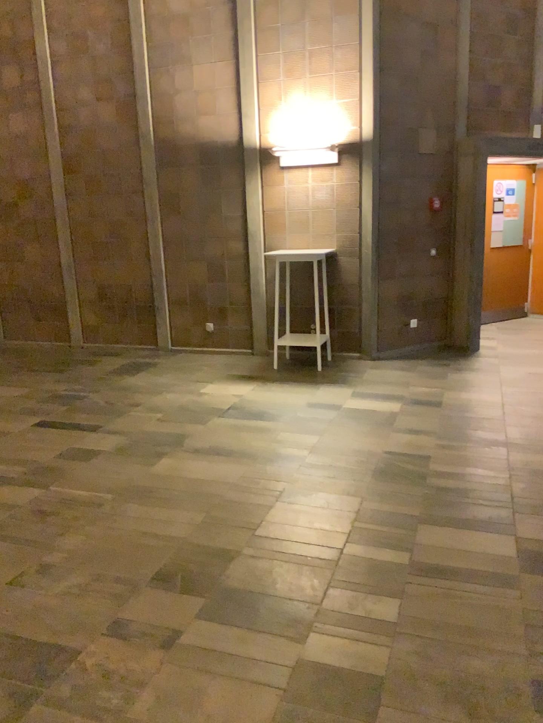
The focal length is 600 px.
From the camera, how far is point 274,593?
248cm

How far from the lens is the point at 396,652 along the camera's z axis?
2.12m

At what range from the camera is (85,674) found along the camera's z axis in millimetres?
2057

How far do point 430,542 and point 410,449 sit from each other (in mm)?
1171

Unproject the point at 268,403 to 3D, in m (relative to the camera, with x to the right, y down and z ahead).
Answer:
(-0.01, 0.42, 4.97)

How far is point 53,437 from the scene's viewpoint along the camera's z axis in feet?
14.3

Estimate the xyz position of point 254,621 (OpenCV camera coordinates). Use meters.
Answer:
(-0.06, 1.03, 2.31)

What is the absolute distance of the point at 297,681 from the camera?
201cm

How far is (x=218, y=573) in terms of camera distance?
8.61 ft

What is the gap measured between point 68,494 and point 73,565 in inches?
30.8

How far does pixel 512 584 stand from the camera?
2.47 meters

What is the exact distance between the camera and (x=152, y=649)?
2.16 meters

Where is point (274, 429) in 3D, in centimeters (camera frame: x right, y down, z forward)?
(3, 55, 438)

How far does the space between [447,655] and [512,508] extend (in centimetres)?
121

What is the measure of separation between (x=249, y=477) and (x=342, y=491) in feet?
1.89

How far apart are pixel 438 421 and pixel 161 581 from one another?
258 cm

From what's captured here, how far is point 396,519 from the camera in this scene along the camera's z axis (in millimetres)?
3037
